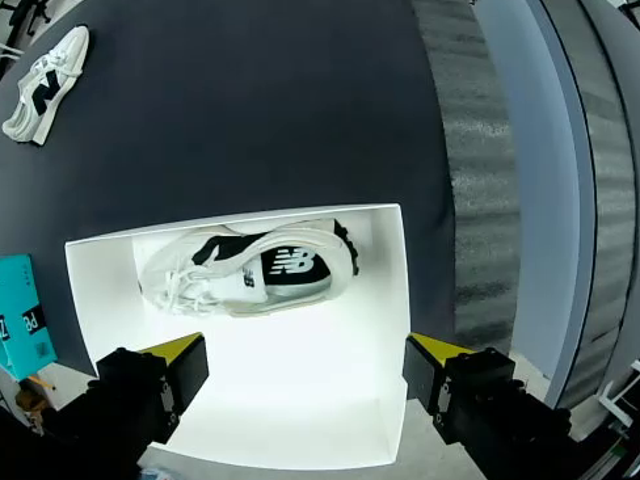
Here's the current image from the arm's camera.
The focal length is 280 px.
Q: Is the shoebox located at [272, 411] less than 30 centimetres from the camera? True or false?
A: False.
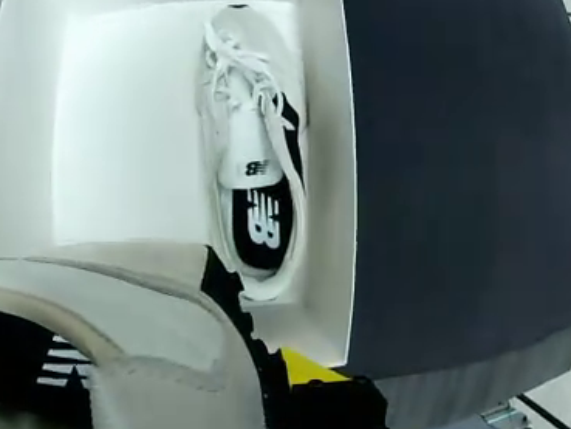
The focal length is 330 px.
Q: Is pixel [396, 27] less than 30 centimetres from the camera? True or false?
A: False.
